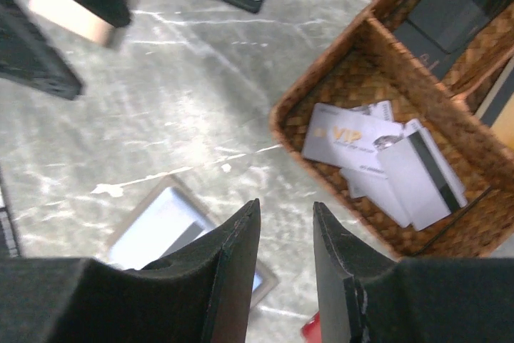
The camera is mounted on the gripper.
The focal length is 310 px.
Query: Is my end effector aligned on the compartmented wicker basket seen at (x=365, y=71) inside 30 mm? True or false?
Result: false
Query: How deep is the compartmented wicker basket seen at (x=365, y=71) relative to the fingertips, in the gripper's pointing direction? In millimeters, please.
Result: 182 mm from the fingertips.
